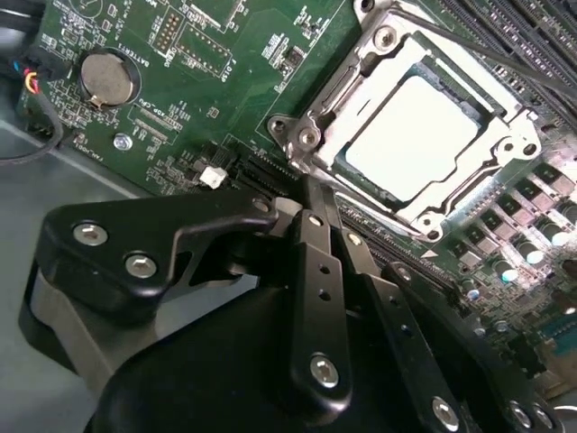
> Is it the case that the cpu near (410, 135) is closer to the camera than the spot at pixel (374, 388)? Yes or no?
No
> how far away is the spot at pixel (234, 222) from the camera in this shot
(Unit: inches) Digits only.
3.9
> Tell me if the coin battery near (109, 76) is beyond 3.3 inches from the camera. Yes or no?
Yes
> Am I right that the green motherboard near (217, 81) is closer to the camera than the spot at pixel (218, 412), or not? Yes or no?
No
